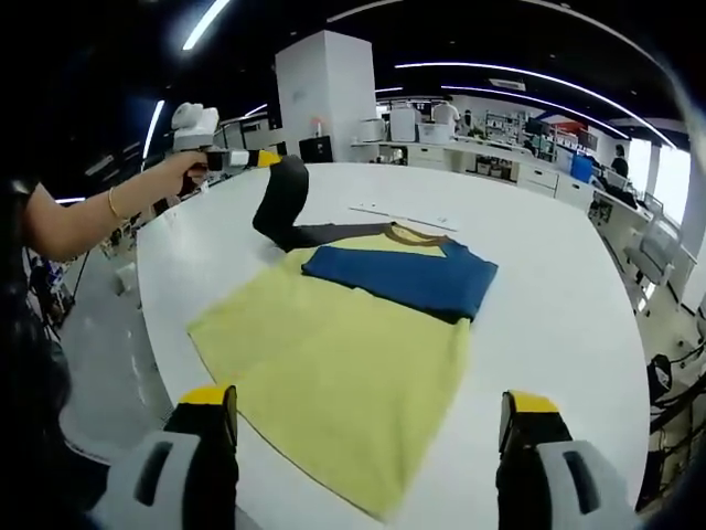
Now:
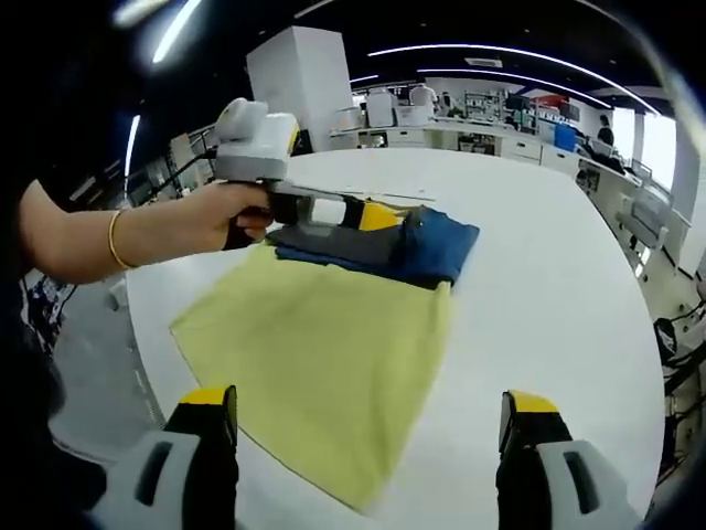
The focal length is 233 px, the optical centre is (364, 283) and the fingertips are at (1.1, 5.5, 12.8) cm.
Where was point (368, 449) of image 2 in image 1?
[386, 463]
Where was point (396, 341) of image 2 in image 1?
[418, 370]
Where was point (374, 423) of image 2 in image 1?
[392, 440]
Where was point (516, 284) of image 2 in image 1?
[528, 323]
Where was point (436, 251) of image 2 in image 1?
[458, 286]
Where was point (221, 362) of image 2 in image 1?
[239, 369]
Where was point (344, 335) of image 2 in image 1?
[369, 360]
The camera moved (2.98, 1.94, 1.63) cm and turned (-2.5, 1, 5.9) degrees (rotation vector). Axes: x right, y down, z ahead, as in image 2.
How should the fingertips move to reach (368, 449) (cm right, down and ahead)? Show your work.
Same point in image 1: (386, 463)
Lens distortion: too large to triangulate
Depth by eye ≈ 14.3 cm
Right of the camera ≈ 0.3 cm
Down from the camera ≈ 12.5 cm
From the fingertips = (right, down, depth) − fingertips = (0.3, 12.5, 14.3) − (1.1, 5.5, 12.8) = (-0.8, 7.0, 1.5) cm
If I closed now, would that point be between the fingertips? no
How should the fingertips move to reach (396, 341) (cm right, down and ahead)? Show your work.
Same point in image 1: (418, 370)
Lens distortion: too large to triangulate
Depth by eye ≈ 21.5 cm
Right of the camera ≈ 3.0 cm
Down from the camera ≈ 5.5 cm
From the fingertips = (right, down, depth) − fingertips = (3.0, 5.5, 21.5) − (1.1, 5.5, 12.8) = (1.9, 0.0, 8.7) cm
If I closed now, would that point be between the fingertips? no
